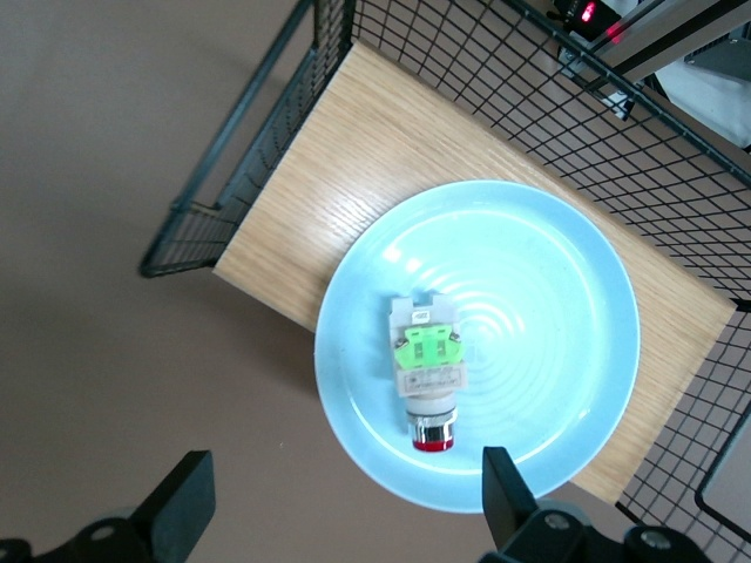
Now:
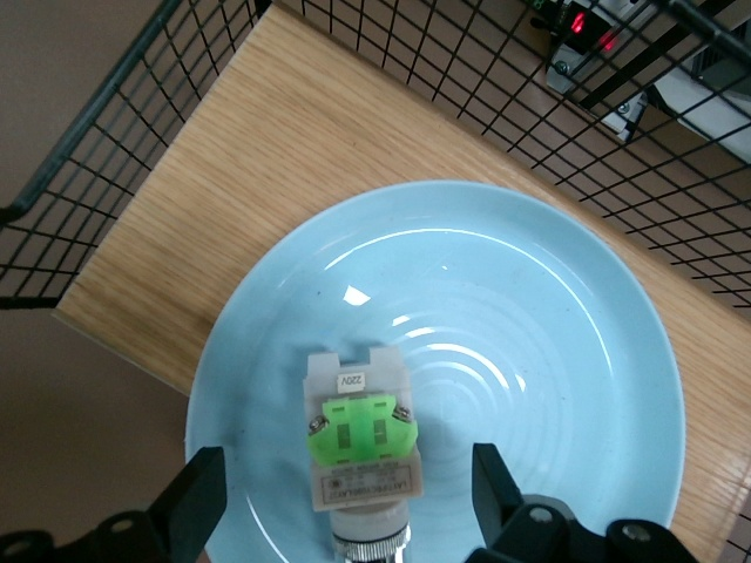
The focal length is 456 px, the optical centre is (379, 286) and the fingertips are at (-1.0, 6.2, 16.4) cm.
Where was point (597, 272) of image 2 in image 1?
[587, 242]
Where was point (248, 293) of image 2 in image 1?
[350, 259]
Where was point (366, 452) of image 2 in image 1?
[432, 360]
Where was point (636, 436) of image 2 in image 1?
[607, 355]
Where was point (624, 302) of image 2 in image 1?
[604, 263]
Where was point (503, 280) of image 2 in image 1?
[521, 247]
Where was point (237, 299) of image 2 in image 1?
[343, 263]
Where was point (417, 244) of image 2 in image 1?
[461, 222]
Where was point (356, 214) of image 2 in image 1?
[421, 203]
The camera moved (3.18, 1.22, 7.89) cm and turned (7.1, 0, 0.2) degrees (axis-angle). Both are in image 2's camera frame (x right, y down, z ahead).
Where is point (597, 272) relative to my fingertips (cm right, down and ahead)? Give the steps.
In image 1: (587, 242)
Lens distortion: small
With the camera's turn undone = (587, 242) rotated by (-7.1, 0, -0.2) degrees = (586, 298)
Parallax in y = 298 − 272 = 26 px
Pixels from centre = 298 − 286 = 12 px
Depth = (focal length × move down − pixels from centre × move ahead) ÷ parallax = (456 × 1.22 − 12 × 7.89) ÷ 26 = (556.32 − 94.68) ÷ 26 = 461.64 ÷ 26 = 17.8 cm
Right of the camera = (x − centre x) × depth ÷ focal length = (597 − 379) × 17.8 ÷ 456 = 8.5 cm
Down from the camera = (y − centre y) × depth ÷ focal length = (272 − 286) × 17.8 ÷ 456 = -0.5 cm
From the fingertips = (right, down, depth) − fingertips = (8.5, -0.5, 17.8) − (-1.0, 6.2, 16.4) = (9.5, -6.7, 1.4) cm
Between the fingers? no
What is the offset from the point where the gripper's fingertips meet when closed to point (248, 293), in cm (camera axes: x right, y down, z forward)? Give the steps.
In image 1: (350, 259)
Lens distortion: small
With the camera's turn undone = (350, 259) rotated by (-7.1, 0, -0.2) degrees = (350, 316)
Parallax in x = 350 − 248 = 102 px
Pixels from centre = 350 − 379 = -29 px
Depth = (focal length × move right − pixels from centre × move ahead) ÷ parallax = (456 × 3.18 − (-29) × 7.89) ÷ 102 = (1450.08 − (-228.81)) ÷ 102 = 1678.89 ÷ 102 = 16.5 cm
Right of the camera = (x − centre x) × depth ÷ focal length = (248 − 379) × 16.5 ÷ 456 = -4.7 cm
Down from the camera = (y − centre y) × depth ÷ focal length = (293 − 286) × 16.5 ÷ 456 = 0.3 cm
From the fingertips = (right, down, depth) − fingertips = (-4.7, 0.3, 16.5) − (-1.0, 6.2, 16.4) = (-3.7, -5.9, 0.1) cm
Between the fingers? no
